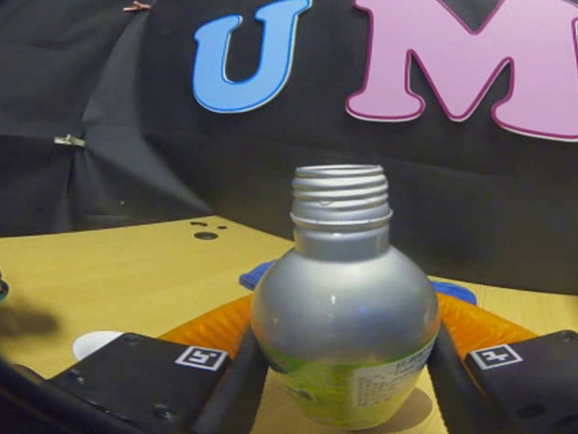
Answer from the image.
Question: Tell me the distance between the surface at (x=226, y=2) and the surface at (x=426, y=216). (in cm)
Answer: 77.5 centimetres

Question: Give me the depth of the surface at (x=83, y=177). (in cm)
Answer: 74.6 centimetres

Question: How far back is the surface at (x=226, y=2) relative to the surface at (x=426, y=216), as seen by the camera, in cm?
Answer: 12.0 centimetres

